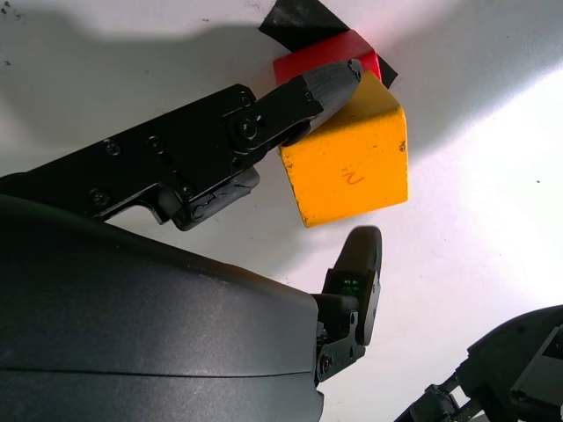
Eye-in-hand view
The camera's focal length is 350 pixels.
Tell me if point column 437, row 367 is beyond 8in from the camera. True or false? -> true
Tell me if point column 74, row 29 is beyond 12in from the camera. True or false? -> false
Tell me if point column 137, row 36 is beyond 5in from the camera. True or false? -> true
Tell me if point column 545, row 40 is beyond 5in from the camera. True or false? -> true
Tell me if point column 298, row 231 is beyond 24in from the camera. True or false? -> false
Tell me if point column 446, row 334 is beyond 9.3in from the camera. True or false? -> true
